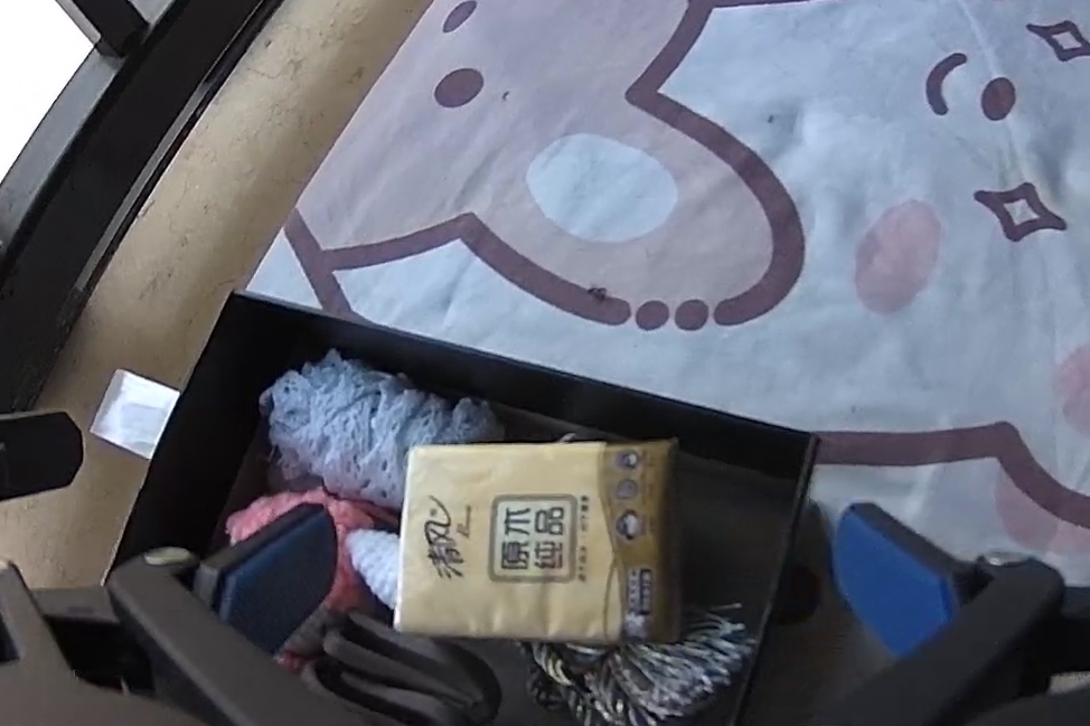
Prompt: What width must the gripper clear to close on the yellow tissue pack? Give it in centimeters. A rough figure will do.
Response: 5

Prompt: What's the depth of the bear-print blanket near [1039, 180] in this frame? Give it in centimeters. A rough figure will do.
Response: 29

